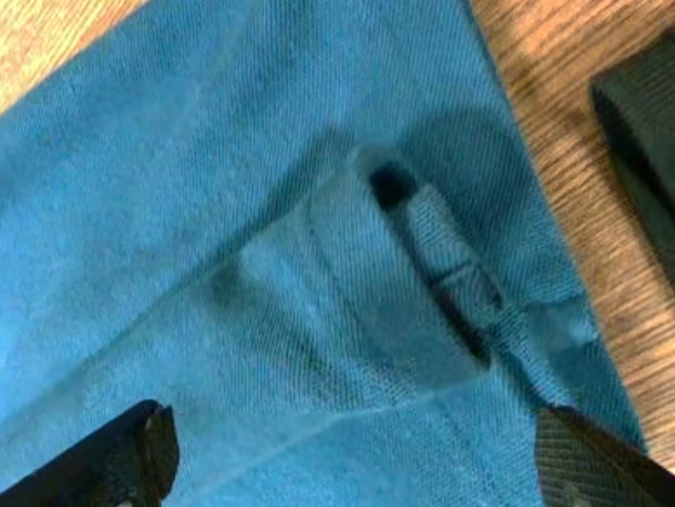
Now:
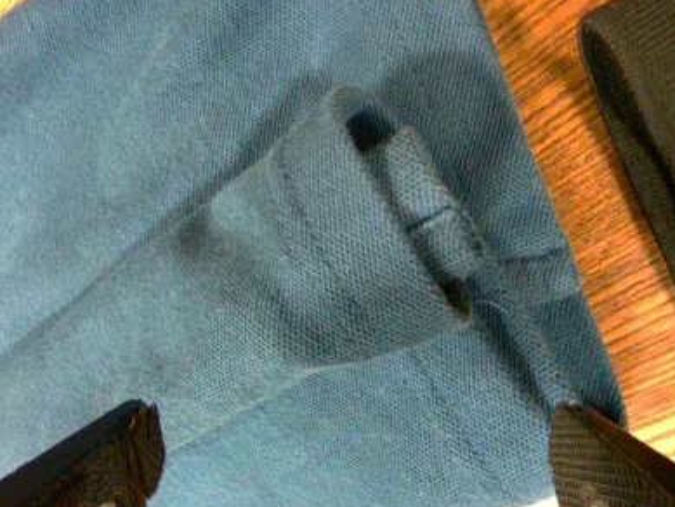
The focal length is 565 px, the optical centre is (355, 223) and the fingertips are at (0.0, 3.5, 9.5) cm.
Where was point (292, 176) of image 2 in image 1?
[318, 232]
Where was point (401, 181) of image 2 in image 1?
[423, 238]
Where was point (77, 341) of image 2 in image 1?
[113, 384]
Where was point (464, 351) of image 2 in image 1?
[486, 398]
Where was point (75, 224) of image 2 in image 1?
[111, 271]
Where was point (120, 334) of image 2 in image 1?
[155, 378]
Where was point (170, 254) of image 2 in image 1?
[203, 302]
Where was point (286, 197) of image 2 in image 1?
[313, 252]
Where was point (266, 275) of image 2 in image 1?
[295, 324]
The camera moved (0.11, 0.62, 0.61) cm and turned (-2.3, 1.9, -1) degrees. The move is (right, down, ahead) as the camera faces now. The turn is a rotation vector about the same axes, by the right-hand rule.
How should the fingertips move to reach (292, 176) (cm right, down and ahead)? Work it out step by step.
In image 1: (318, 232)
Lens distortion: small
With the camera's turn undone = (318, 232) rotated by (2.3, -1.9, 1) degrees = (299, 208)
Shift in y = 208 − 176 = 32 px
Pixels from centre = 208 − 223 = -15 px
Depth = (focal length × move down − pixels from centre × move ahead) / shift = (565 × 0.62 − (-15) × 0.61) / 32 = (350.3 − (-9.15)) / 32 = 359.45 / 32 = 11.2 cm
Right of the camera = (x − centre x) × depth / focal length = (292 − 355) × 11.2 / 565 = -1.2 cm
Down from the camera = (y − centre y) × depth / focal length = (176 − 223) × 11.2 / 565 = -0.9 cm
From the fingertips = (right, down, depth) − fingertips = (-1.2, -0.9, 11.2) − (0.0, 3.5, 9.5) = (-1.2, -4.4, 1.7) cm
Between the fingers? no
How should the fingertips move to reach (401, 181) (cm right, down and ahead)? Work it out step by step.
In image 1: (423, 238)
Lens distortion: small
With the camera's turn undone = (423, 238) rotated by (2.3, -1.9, 1) degrees = (404, 216)
Shift in y = 216 − 181 = 35 px
Pixels from centre = 216 − 223 = -7 px
Depth = (focal length × move down − pixels from centre × move ahead) / shift = (565 × 0.62 − (-7) × 0.61) / 35 = (350.3 − (-4.27)) / 35 = 354.57 / 35 = 10.1 cm
Right of the camera = (x − centre x) × depth / focal length = (401 − 355) × 10.1 / 565 = 0.8 cm
Down from the camera = (y − centre y) × depth / focal length = (181 − 223) × 10.1 / 565 = -0.8 cm
From the fingertips = (right, down, depth) − fingertips = (0.8, -0.8, 10.1) − (0.0, 3.5, 9.5) = (0.8, -4.3, 0.6) cm
Between the fingers? no
